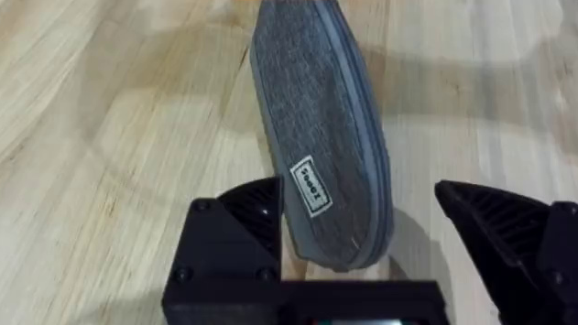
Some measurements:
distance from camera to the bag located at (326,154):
21.0 cm
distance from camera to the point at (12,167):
24.7 cm
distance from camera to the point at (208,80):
30.4 cm
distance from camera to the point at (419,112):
31.7 cm
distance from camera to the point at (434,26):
37.3 cm
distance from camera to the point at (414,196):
27.7 cm
